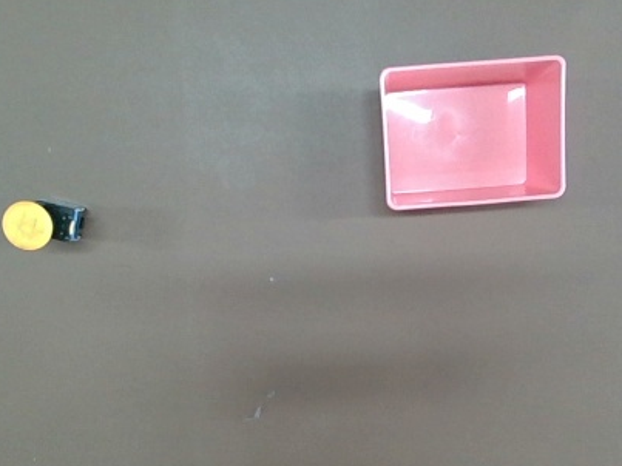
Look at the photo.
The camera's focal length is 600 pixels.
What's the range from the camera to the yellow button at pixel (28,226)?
472 mm or so.
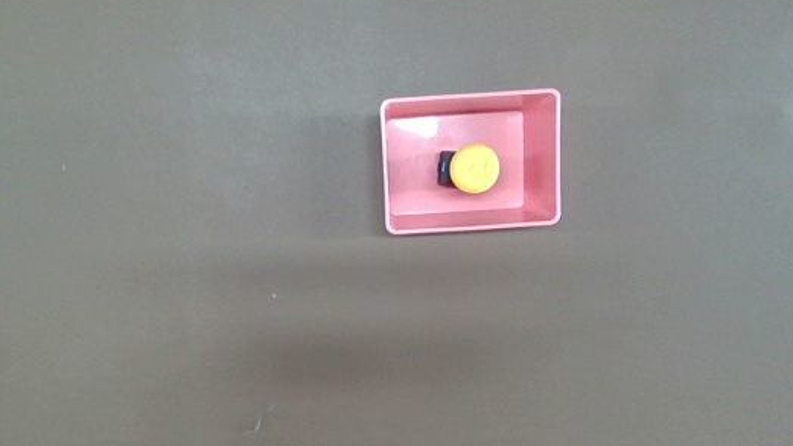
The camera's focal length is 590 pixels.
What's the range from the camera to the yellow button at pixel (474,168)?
469 mm or so.
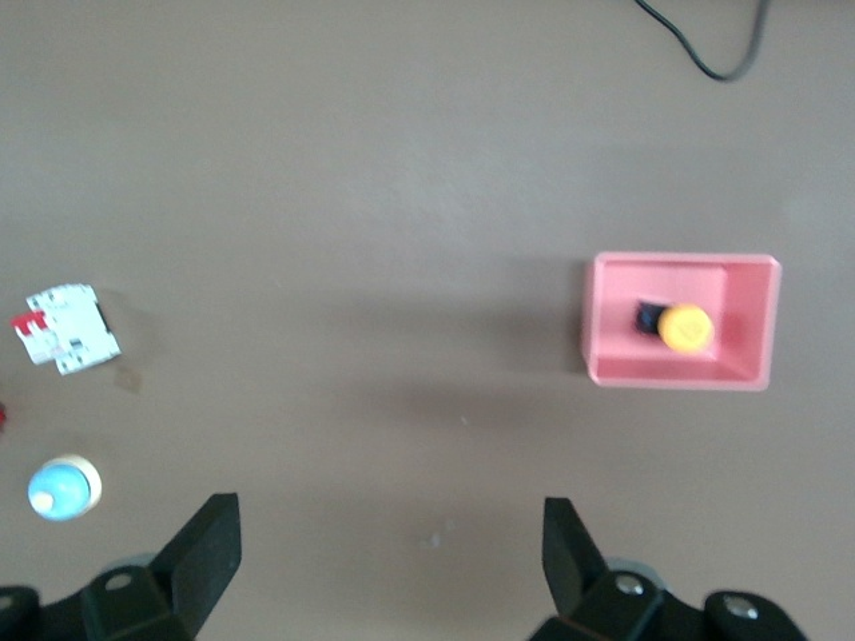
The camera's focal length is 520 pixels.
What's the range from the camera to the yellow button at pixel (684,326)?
413 mm or so.
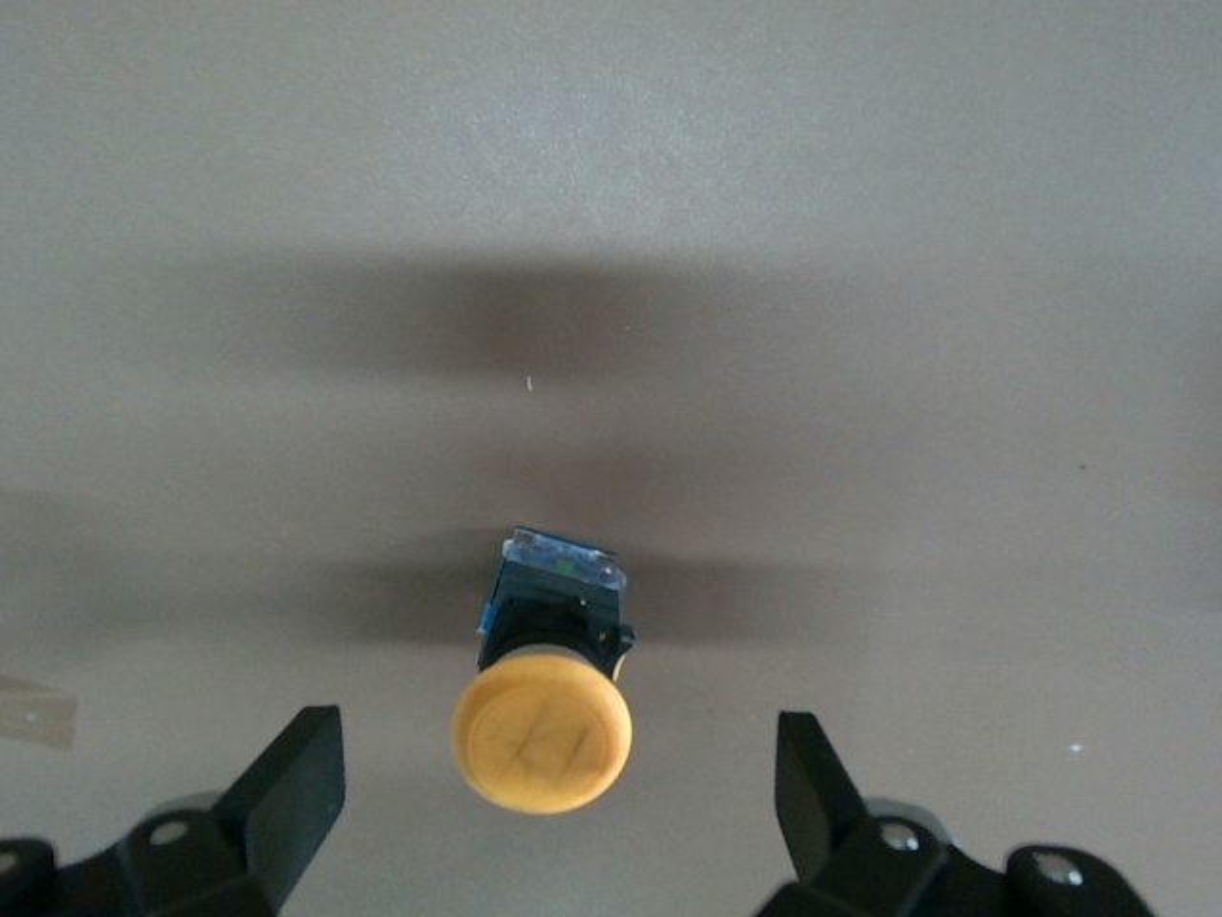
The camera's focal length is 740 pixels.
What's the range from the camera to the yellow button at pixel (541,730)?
155 mm or so.
